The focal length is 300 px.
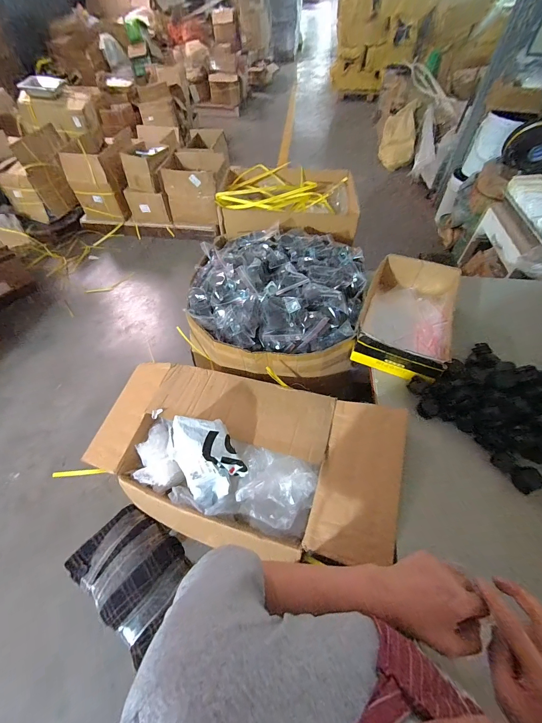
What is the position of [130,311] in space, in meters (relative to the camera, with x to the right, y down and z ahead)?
(-0.972, -0.347, 2.048)

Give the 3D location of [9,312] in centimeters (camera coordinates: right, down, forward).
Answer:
(-179.6, -33.9, 203.6)

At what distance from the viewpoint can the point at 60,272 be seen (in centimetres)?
224.8

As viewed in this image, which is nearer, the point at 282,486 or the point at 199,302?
the point at 282,486

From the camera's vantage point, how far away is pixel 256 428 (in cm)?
71.9

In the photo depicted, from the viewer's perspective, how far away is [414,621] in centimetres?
34.7

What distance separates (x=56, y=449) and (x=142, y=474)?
116.2 cm

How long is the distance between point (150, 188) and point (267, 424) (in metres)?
2.393

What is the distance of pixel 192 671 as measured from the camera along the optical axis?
16.7 cm

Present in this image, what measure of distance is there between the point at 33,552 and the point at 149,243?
2286 millimetres

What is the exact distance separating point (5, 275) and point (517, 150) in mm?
3414

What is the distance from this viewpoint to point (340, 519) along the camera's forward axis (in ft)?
1.962

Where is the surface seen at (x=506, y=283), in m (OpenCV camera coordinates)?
(0.767, -0.254, 0.965)

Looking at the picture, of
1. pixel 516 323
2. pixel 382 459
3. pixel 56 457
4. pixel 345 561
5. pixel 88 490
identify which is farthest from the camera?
pixel 56 457

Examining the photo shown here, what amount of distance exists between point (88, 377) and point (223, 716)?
74.66 inches

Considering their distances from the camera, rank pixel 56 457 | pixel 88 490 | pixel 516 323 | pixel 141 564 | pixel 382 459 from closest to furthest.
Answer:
pixel 382 459
pixel 141 564
pixel 516 323
pixel 88 490
pixel 56 457

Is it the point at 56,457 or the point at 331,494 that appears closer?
the point at 331,494

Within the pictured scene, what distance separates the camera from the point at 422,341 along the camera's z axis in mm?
773

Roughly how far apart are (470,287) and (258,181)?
0.911 m

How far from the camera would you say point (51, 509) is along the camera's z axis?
126.5 cm

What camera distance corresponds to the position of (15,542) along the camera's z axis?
118.7cm

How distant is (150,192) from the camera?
234.8 cm

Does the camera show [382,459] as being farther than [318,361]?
No
